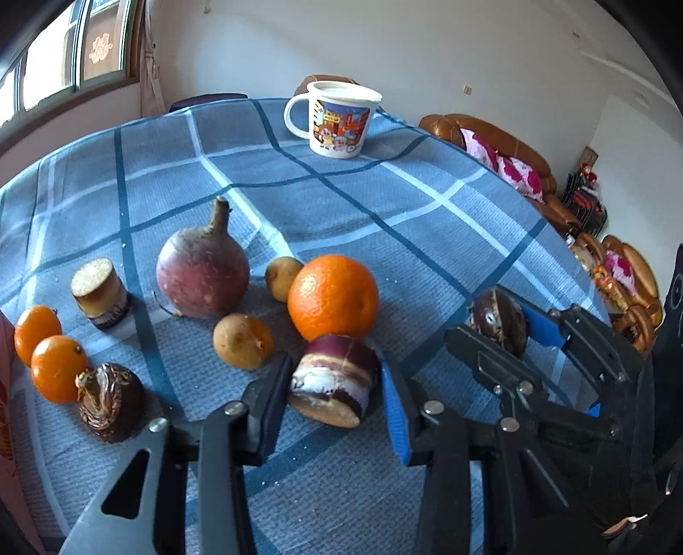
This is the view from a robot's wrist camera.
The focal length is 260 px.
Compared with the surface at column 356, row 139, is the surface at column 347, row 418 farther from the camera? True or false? False
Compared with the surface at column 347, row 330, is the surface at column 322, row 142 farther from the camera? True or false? True
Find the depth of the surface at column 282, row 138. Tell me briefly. 12.4 inches or so.
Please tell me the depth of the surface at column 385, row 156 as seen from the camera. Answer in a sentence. The camera is 12.9 inches from the surface at column 385, row 156.
